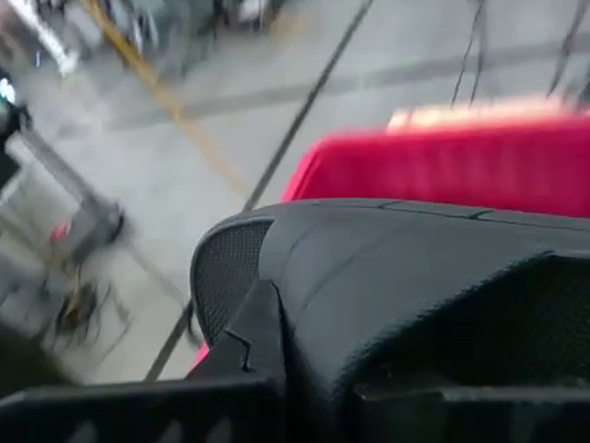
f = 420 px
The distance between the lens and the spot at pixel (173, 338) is 190 centimeters.
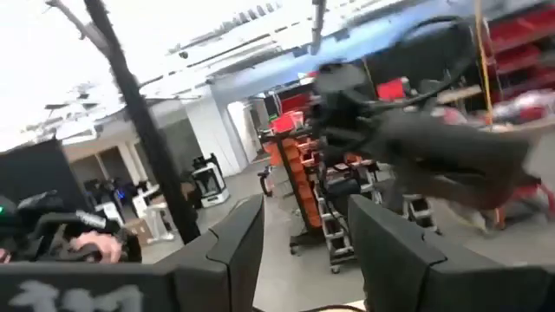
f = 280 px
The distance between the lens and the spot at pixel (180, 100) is 531 centimeters.
